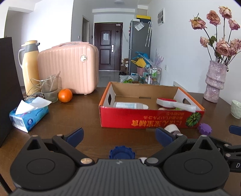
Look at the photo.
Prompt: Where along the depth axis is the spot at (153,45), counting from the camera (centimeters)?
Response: 240.8

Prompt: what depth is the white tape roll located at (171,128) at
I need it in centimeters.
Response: 25.7

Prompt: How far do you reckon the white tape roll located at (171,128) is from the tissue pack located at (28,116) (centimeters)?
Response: 41.4

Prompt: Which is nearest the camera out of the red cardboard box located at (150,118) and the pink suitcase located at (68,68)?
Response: red cardboard box

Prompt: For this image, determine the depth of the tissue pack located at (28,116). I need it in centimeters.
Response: 26.3

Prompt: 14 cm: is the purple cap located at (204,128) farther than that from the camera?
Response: Yes.

